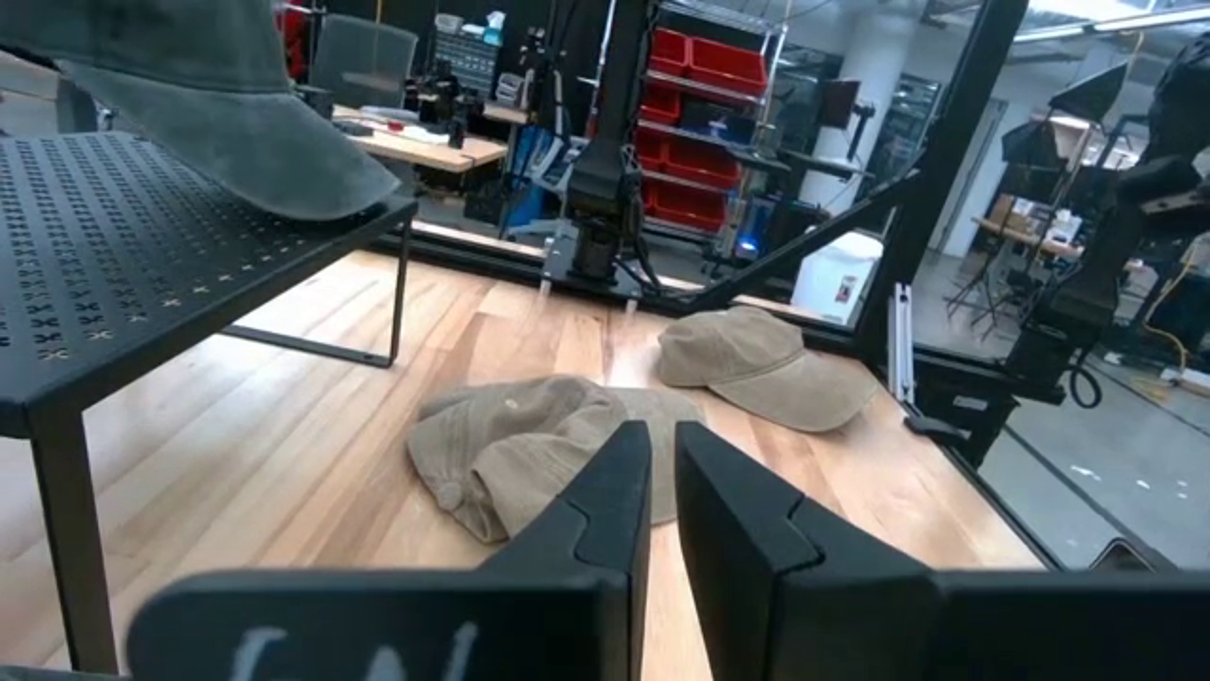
<question>Imagine a barrier running down the right edge of the frame. Which would be nearer to it sideways, the hat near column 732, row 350 or the tan cap near column 535, row 417?</question>
<answer>The hat.</answer>
<question>If this image were mirrored top-to-bottom, would the hat then be to the right or left of the tan cap near column 535, row 417?</question>
<answer>Right.</answer>
<question>If I tell someone to run a cable straight from the camera to one object, which needs more cable, the tan cap near column 535, row 417 or the hat?</question>
<answer>The hat.</answer>
